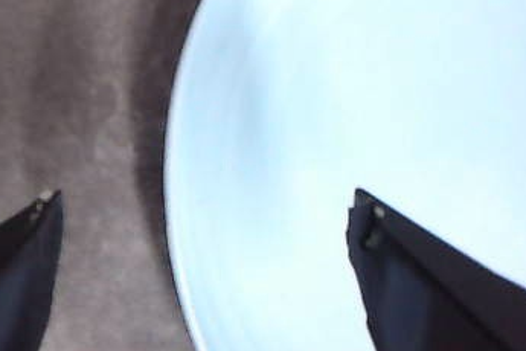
How big is the sideways gap from the hand to the plate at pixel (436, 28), and which way in centimetres? Format: JSON Count left as positive.
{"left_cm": -7.4}
distance from camera to the plate in centimetres? Format: JSON
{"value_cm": 22.3}
Vertically, in the tool's frame, how far is it from the tool tip's line to the plate in centimetres? Format: JSON Count up as positive.
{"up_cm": 0.8}
